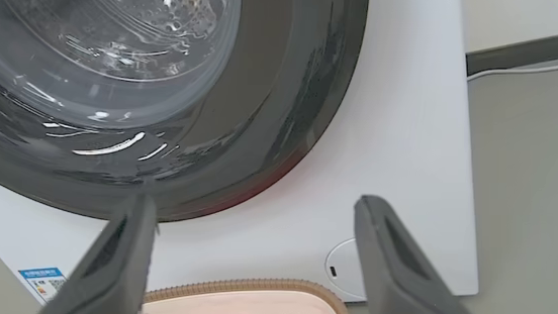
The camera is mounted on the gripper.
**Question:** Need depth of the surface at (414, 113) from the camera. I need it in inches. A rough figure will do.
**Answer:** The camera is 17 in from the surface at (414, 113).

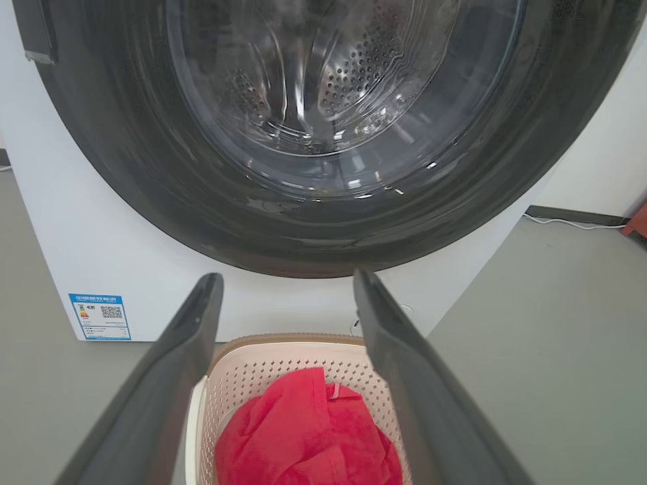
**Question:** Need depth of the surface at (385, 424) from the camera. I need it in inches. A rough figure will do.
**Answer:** The camera is 19 in from the surface at (385, 424).

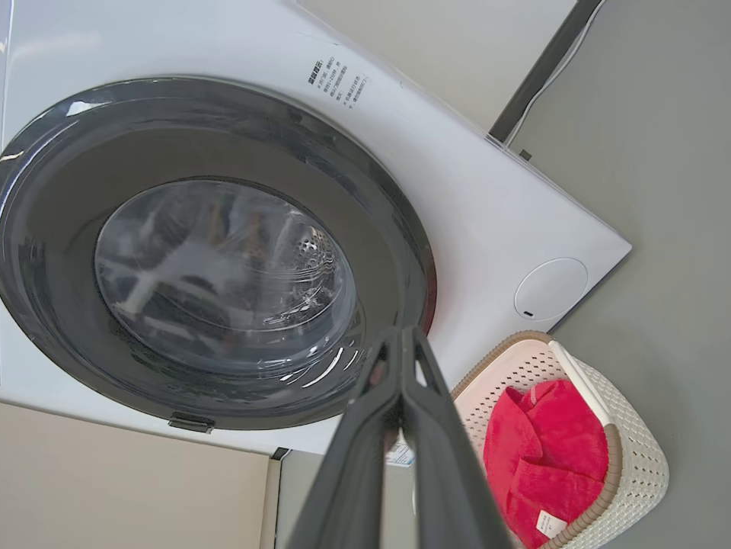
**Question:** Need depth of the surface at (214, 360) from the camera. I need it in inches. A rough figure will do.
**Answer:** The camera is 22 in from the surface at (214, 360).

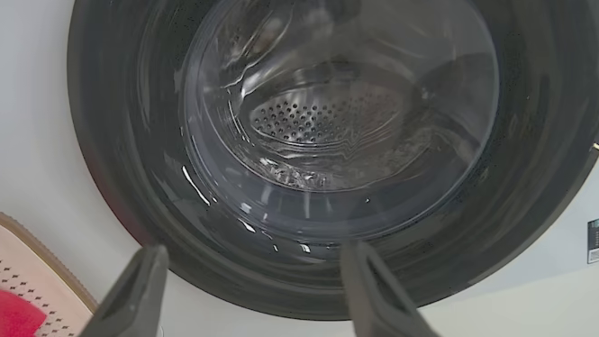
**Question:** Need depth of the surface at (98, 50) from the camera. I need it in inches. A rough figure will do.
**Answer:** The camera is 14 in from the surface at (98, 50).

